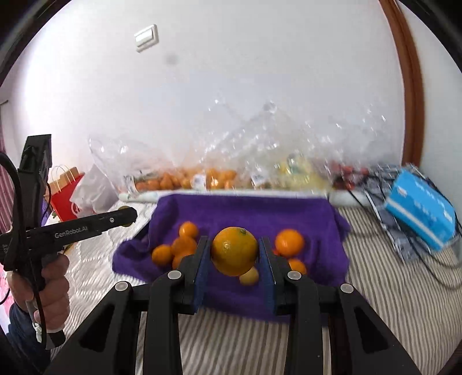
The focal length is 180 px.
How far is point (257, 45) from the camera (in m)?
0.333
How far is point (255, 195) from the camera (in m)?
0.342
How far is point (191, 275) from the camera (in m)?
0.079
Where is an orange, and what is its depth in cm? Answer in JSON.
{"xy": [234, 250], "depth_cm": 10.7}
